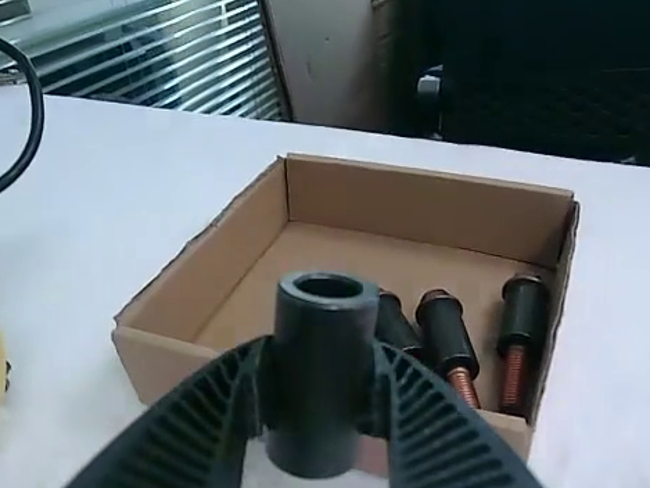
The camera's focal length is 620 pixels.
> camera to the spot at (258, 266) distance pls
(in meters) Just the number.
0.319
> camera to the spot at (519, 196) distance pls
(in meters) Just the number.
0.299
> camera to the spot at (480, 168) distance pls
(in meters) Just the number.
0.385
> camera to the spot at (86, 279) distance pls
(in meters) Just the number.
0.332
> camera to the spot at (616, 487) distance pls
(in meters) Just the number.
0.203
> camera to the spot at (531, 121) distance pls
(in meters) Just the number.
0.706
